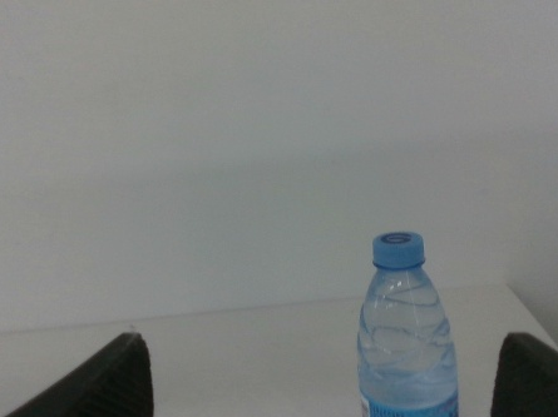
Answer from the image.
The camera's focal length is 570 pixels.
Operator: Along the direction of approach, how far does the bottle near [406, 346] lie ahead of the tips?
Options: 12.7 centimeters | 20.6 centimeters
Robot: 20.6 centimeters
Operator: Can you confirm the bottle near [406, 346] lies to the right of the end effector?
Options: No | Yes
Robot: Yes
